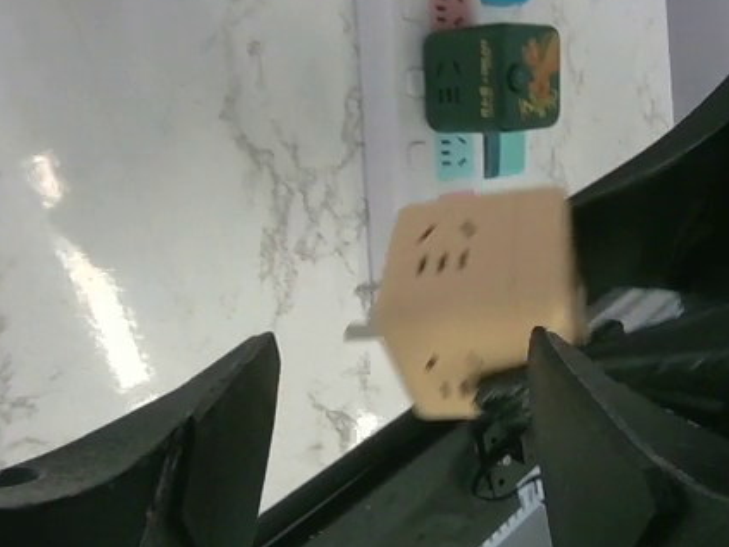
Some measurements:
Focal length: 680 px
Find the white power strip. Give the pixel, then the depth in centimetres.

(385, 92), 37.9 cm

